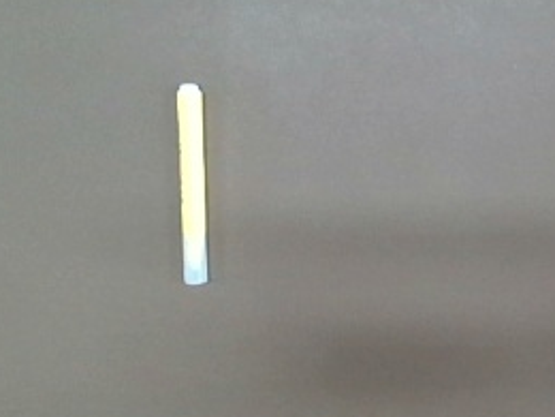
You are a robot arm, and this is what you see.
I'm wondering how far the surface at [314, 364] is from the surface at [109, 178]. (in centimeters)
I get 18.7 centimeters.
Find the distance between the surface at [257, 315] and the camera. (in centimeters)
Depth: 57.7 centimeters.
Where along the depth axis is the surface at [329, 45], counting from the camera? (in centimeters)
Approximately 54.3 centimeters.
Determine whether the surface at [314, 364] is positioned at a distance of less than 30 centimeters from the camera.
No.
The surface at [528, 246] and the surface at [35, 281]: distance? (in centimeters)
Best guess: 33.6 centimeters.
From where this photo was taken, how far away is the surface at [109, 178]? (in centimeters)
Maybe 57.8 centimeters.
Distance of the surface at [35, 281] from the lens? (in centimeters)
Roughly 59.7 centimeters.
